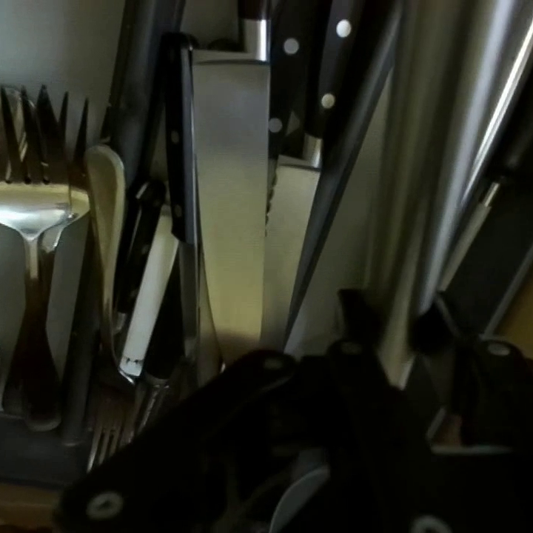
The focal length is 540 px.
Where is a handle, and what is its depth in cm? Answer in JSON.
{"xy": [178, 43], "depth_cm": 25.9}
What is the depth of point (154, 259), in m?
0.313
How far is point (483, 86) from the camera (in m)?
0.120
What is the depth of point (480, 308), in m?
0.314
